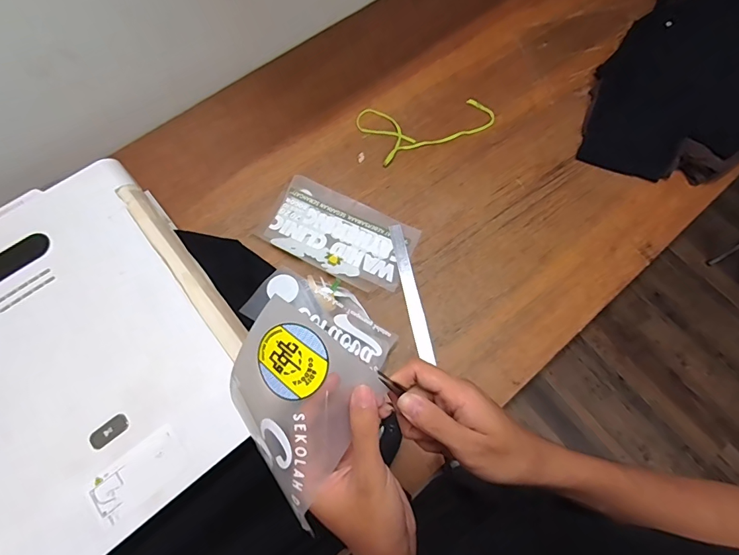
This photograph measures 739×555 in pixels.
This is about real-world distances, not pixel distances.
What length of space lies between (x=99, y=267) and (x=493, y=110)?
832 millimetres

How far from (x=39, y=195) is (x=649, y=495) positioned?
87.0 centimetres

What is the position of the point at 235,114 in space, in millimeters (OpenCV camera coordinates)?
(-305, -368, 932)

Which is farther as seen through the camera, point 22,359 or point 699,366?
point 699,366

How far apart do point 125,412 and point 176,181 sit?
47.5 cm

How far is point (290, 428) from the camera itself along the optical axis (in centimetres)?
29.1

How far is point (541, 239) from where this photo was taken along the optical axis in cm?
82.5

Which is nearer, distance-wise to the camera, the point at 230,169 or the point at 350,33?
the point at 230,169

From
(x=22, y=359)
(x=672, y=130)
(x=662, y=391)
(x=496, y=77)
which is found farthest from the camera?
(x=662, y=391)

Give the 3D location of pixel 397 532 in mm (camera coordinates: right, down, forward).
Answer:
(19, 173, 278)

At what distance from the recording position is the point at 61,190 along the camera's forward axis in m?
0.65

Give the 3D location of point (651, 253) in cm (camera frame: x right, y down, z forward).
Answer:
(56.5, -4.7, 82.3)

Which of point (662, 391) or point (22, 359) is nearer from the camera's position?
point (22, 359)

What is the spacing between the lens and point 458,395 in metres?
0.30

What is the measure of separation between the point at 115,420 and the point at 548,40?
118.4 centimetres

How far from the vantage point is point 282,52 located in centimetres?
101.2

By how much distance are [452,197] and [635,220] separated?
0.38 meters

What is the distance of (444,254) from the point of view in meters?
0.81

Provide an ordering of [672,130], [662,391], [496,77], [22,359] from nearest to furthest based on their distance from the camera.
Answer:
[22,359], [672,130], [496,77], [662,391]

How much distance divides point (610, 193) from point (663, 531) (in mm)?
728

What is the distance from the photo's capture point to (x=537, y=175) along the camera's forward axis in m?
0.87

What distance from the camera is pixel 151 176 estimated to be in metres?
0.83

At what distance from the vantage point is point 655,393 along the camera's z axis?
4.963ft
